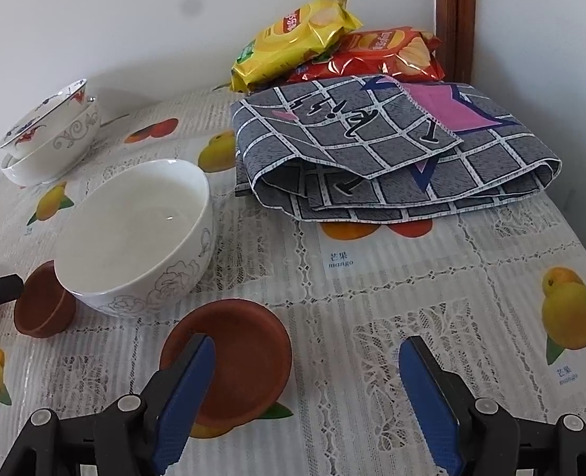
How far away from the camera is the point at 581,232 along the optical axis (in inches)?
11.67

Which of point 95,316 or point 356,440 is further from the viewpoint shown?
point 95,316

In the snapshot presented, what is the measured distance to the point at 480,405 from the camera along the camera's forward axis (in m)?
0.067

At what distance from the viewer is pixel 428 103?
0.888 feet

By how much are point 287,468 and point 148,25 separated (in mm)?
588

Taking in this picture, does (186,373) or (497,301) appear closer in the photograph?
(186,373)

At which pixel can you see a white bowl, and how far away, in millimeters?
(137,233), 242 millimeters

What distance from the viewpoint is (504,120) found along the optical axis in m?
0.242

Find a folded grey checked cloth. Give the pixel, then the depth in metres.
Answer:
(384,155), 0.245 metres

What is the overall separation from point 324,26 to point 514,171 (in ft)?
0.871

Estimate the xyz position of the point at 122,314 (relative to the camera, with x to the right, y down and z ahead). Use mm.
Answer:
(-104, 45, 174)

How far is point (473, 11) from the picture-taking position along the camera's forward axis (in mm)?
381

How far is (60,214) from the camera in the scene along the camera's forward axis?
0.326 meters

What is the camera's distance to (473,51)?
1.425 ft

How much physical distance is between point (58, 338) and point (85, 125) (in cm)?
31.0

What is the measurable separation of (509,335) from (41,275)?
1.188 ft

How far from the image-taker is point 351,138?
0.264m

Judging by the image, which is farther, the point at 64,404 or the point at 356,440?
the point at 64,404

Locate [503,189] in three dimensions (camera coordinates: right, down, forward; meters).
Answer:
(0.164, -0.040, 0.214)
